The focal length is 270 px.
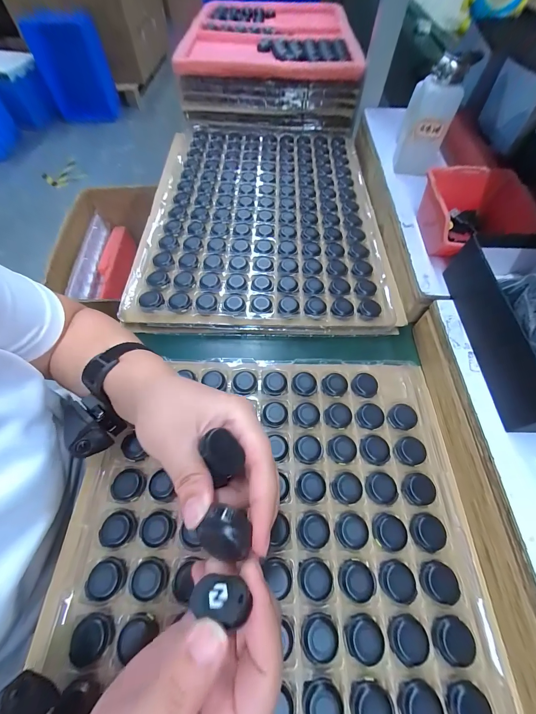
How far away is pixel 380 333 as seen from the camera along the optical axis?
0.367 metres

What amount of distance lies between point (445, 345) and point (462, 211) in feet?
0.707

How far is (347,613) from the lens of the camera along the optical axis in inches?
9.01

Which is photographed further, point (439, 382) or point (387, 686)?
point (439, 382)

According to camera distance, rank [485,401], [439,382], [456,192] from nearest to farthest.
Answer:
[485,401] < [439,382] < [456,192]

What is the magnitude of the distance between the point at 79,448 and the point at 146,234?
1.113 ft

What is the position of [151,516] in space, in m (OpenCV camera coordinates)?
(-0.110, 0.151, 0.258)

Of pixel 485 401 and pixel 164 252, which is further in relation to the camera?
pixel 164 252

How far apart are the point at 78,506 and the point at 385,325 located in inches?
16.45

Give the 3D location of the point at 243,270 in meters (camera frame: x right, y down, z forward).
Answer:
(-0.036, -0.127, 0.396)

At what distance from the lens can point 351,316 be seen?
35.8cm

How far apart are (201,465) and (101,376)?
14.5cm

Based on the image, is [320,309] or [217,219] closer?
[320,309]

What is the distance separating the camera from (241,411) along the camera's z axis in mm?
179

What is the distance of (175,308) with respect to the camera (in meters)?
0.356

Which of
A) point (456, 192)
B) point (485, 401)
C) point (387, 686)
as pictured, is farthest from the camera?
point (456, 192)

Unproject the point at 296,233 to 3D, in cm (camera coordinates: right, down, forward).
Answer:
(4.5, -19.8, 43.4)

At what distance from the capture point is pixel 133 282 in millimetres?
374

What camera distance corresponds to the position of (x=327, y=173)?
20.03 inches

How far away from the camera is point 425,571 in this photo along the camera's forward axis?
0.800 feet

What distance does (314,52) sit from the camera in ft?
1.855

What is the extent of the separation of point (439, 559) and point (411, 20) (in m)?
1.520

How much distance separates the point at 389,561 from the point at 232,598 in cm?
19.1
